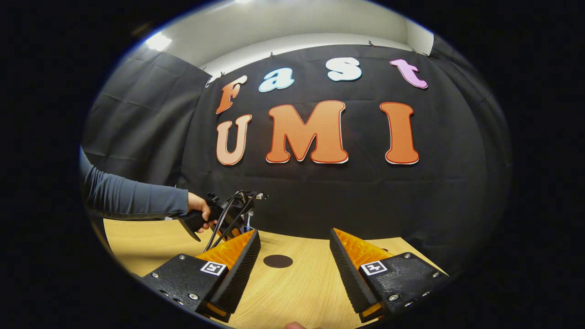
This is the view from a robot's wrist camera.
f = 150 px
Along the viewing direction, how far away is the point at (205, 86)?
Seen from the camera, the point at (205, 86) lies at a depth of 105.4 cm.

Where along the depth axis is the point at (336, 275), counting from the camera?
The point at (336, 275) lies at roughly 29.2 cm from the camera.

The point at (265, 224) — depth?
The point at (265, 224) sits 68.8 cm from the camera.

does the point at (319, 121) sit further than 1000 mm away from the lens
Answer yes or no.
No.

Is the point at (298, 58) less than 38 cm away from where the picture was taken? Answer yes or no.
No.

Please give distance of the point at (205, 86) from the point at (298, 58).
The actual distance between the point at (205, 86) and the point at (298, 58) is close to 97.3 cm.

